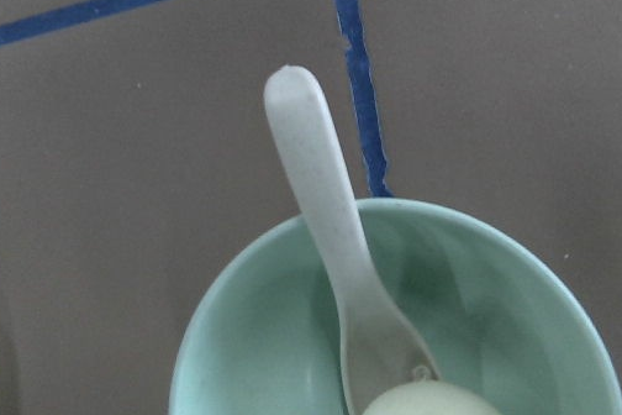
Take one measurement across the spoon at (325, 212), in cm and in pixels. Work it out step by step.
Actual size ≈ 13.0 cm
Edges: (274, 74), (391, 386)
Size in pixels = √((391 − 274)² + (386 − 74)²) = 333 px
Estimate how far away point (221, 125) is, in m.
0.24
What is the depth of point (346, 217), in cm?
16.9
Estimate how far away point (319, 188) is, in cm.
16.7
